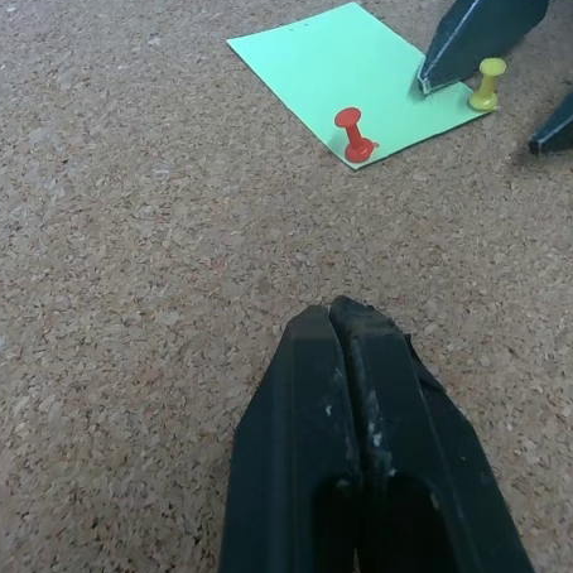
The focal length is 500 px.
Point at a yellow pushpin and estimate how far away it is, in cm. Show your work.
Location: (484, 99)
Endpoints: (480, 110), (493, 58)
Apparent span = sqrt((493 - 480)**2 + (110 - 58)**2) = 54 px
Real span ~ 1.5 cm
Distance = focal length * real span / apparent span = 500 * 1.5 / 54 = 13.9 cm
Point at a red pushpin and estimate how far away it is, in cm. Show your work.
Location: (360, 148)
Endpoints: (342, 109), (364, 160)
Apparent span = sqrt((364 - 342)**2 + (160 - 109)**2) = 56 px
Real span ~ 1.5 cm
Distance = focal length * real span / apparent span = 500 * 1.5 / 56 = 13.4 cm
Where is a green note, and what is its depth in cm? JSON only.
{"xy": [337, 59], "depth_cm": 16.0}
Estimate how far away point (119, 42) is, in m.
0.165
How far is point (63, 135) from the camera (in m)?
0.139
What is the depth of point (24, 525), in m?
0.084
